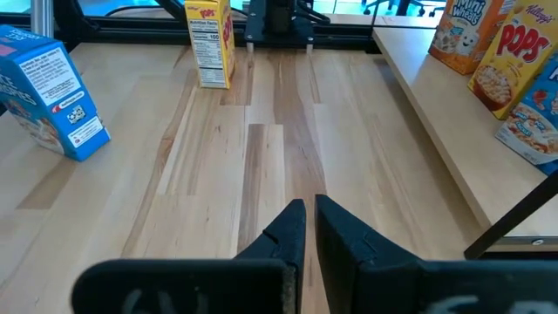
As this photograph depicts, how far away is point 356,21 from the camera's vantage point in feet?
1.94

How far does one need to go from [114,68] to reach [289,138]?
12.52 inches

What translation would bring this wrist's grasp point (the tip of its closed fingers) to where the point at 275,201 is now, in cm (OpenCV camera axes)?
(-1.8, 2.7, 17.9)

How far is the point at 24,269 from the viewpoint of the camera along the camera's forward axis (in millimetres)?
229

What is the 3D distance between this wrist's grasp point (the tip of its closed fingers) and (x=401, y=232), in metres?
0.20

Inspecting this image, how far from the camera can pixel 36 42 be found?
0.24m

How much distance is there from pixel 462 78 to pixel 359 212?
257mm

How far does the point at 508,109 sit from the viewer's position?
310 millimetres

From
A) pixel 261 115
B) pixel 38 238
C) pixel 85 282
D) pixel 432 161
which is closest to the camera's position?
pixel 85 282

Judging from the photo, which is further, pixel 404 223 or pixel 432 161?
pixel 432 161

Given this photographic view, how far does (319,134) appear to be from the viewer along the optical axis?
36.2cm

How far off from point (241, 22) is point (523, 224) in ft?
1.74

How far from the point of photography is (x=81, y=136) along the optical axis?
0.980 feet

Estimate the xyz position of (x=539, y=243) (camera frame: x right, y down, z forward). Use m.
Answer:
(0.205, 0.070, 0.225)

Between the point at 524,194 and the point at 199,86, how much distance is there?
40.8cm

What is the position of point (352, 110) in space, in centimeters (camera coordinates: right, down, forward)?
(9.8, -6.6, 40.3)

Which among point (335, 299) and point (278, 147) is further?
point (278, 147)

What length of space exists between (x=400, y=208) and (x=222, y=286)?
286 millimetres

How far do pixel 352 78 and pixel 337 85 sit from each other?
0.03 m

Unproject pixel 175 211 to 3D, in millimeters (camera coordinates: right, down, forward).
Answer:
(-105, 53, 274)

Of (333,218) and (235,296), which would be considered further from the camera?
(333,218)

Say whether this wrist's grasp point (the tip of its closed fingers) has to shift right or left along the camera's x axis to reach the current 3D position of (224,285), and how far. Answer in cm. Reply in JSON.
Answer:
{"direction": "left", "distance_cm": 1.8}

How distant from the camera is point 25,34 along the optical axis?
25.3 centimetres

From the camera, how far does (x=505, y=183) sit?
0.26 m

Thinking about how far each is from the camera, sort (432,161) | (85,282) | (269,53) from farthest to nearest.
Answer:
(269,53) → (432,161) → (85,282)

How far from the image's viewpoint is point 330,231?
3.13 inches

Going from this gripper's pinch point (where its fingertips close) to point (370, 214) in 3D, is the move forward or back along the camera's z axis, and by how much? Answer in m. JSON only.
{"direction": "forward", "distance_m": 0.174}
